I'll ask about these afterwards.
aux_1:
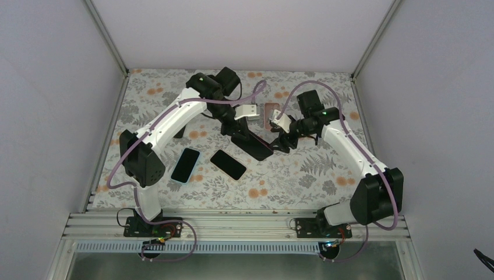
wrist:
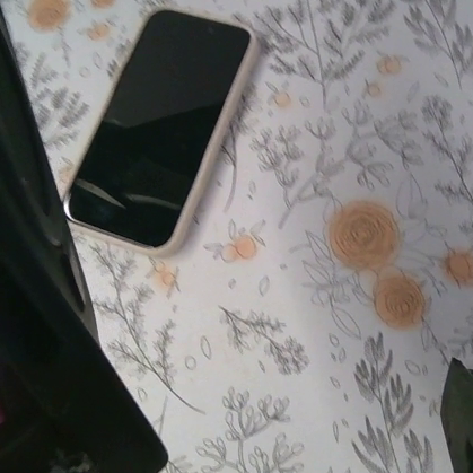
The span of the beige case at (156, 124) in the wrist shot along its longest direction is 148 millimetres.
